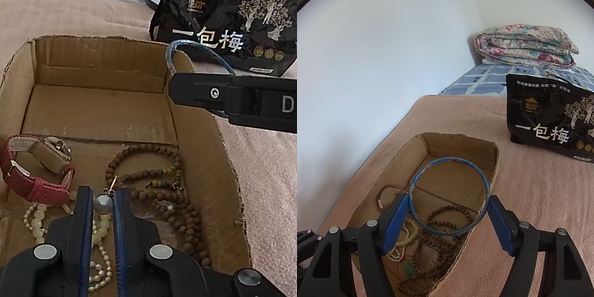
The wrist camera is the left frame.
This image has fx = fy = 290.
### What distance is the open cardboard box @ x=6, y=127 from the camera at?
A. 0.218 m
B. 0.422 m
A

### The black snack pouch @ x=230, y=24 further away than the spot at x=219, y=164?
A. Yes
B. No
A

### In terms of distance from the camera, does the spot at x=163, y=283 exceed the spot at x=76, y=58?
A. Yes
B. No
B

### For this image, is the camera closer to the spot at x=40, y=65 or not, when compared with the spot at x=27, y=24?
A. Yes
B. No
A

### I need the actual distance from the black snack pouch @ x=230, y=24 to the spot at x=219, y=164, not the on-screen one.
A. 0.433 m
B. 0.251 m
B

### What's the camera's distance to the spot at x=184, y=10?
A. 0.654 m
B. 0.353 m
B

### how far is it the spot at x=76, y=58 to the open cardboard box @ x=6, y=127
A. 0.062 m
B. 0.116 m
B

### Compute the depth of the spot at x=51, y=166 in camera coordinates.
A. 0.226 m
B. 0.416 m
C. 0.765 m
A

